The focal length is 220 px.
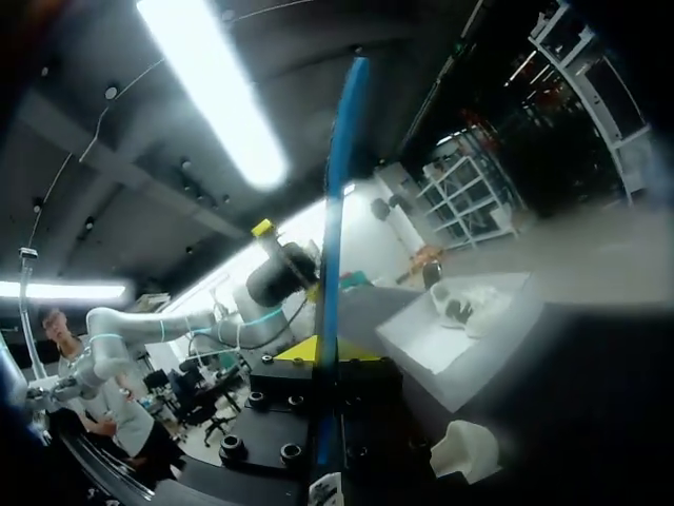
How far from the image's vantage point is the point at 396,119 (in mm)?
3591

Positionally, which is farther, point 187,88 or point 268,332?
point 187,88

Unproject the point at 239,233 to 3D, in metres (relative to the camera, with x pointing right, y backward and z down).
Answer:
(-2.036, -4.728, -0.472)

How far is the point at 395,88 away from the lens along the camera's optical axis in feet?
9.094

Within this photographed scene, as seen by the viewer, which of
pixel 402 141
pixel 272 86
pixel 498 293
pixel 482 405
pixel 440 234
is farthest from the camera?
pixel 440 234

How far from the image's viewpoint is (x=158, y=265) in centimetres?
390.5

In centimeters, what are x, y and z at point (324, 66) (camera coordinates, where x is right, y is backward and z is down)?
(-6.4, -214.0, -244.3)

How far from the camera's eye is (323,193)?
4.908 meters

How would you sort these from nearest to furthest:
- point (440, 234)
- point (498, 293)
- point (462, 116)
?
point (498, 293) < point (462, 116) < point (440, 234)

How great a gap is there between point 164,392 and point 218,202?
391.1cm

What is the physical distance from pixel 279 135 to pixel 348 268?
2.930 metres

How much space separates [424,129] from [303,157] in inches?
104.90

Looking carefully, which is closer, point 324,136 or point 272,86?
point 272,86

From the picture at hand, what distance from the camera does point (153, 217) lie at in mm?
2738

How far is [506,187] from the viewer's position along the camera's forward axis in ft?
7.702

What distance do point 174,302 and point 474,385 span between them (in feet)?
19.018

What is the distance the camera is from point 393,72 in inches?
95.98

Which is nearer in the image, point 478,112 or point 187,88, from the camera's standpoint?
point 187,88

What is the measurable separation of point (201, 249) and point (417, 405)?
546.8 centimetres

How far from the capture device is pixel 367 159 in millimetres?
5049

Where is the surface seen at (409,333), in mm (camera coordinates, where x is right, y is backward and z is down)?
(244, -625, 244)

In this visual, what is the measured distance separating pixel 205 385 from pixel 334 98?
4.110m

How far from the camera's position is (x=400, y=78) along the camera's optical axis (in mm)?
2541
